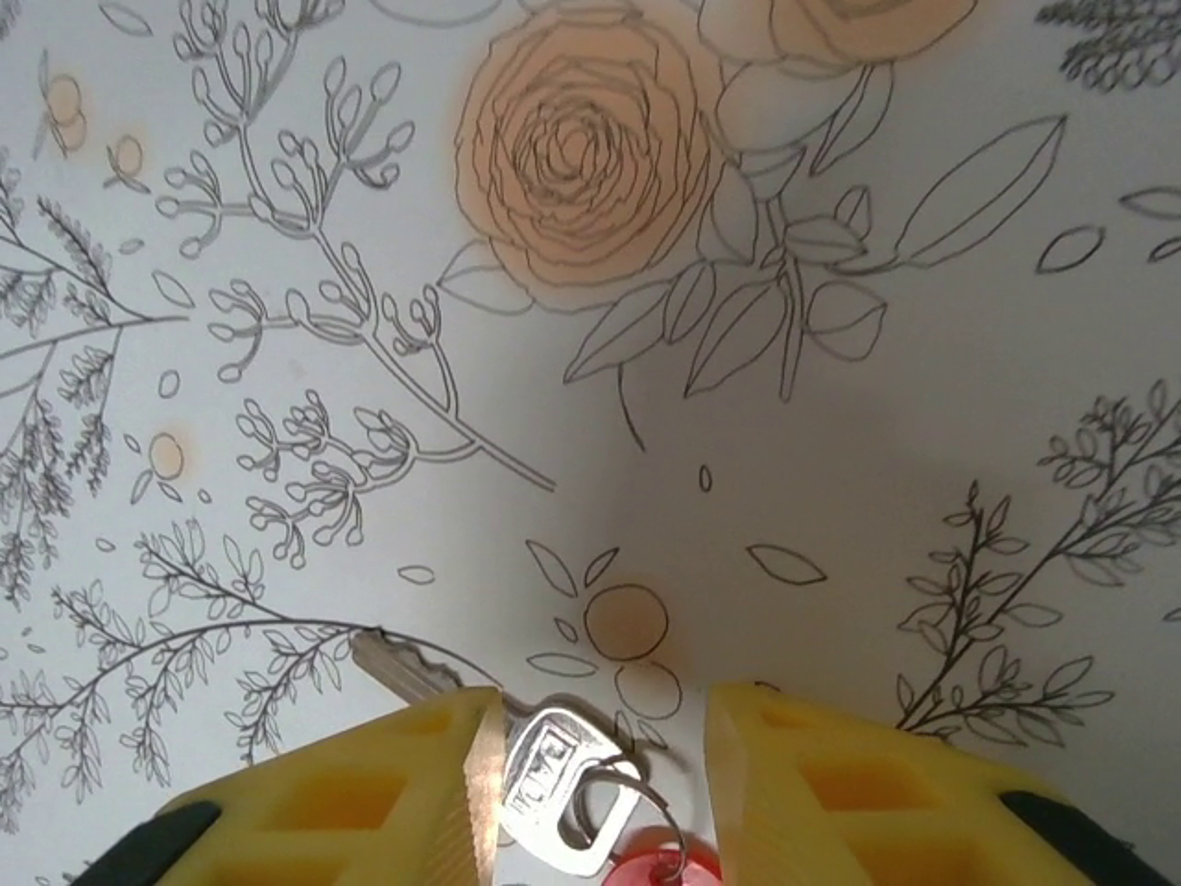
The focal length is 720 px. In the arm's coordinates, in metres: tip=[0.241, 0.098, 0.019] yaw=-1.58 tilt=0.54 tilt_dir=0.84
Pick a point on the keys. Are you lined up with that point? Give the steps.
Keys: at (550, 785)
Spot straight below the gripper: (632, 687)
Gap right in the picture: about -0.014 m
Gap up in the picture: about -0.018 m
Picture right, in the arm's axes = (cos(yaw), sin(yaw)) = (cos(-1.58), sin(-1.58)) = (-0.009, -1.000)
Picture up, in the arm's axes = (-sin(yaw), cos(yaw)) = (1.000, -0.009)
Move = gap right * picture right + gap up * picture up = -0.014 * (-0.009, -1.000) + (-0.018) * (1.000, -0.009) = (-0.018, 0.014) m
Goal = tip + move = (0.241, 0.098) + (-0.018, 0.014) = (0.223, 0.112) m
Distance to move = sqrt((-0.018)^2 + 0.014^2) = 0.023 m
Lined up (within 0.02 m)? 0.023 >= 0.02, so no
